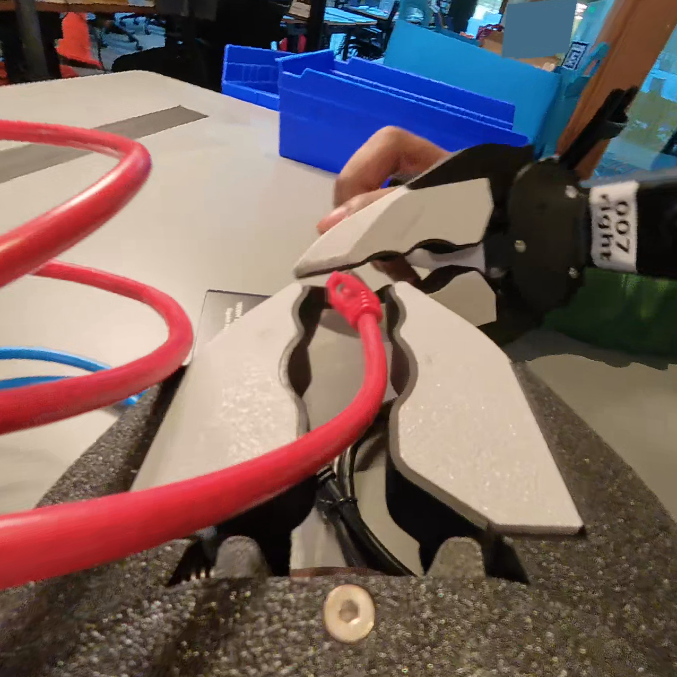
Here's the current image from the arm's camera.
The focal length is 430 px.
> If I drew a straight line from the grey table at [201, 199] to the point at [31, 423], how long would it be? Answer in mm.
366
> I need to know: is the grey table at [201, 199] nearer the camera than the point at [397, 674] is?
No.
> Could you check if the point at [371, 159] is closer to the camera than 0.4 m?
Yes.
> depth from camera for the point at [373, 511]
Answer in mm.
197
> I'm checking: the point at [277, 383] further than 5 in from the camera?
No.
